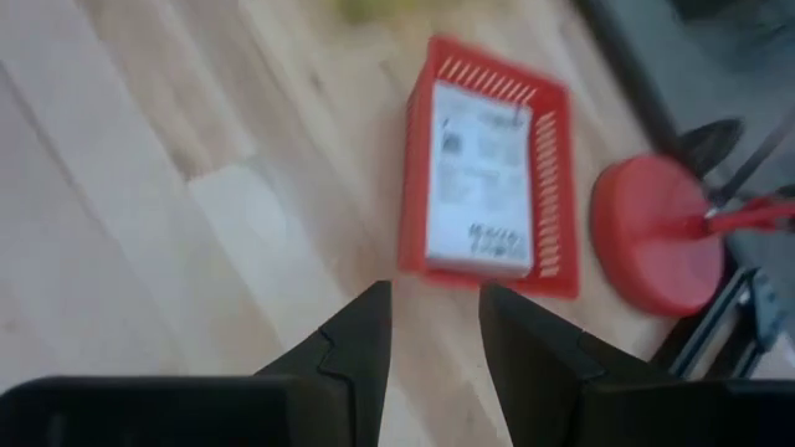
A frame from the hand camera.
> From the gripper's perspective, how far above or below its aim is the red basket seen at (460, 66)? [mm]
up 61
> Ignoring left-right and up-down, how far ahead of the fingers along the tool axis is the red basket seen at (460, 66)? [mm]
187
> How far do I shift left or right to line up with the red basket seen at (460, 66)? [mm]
right 29
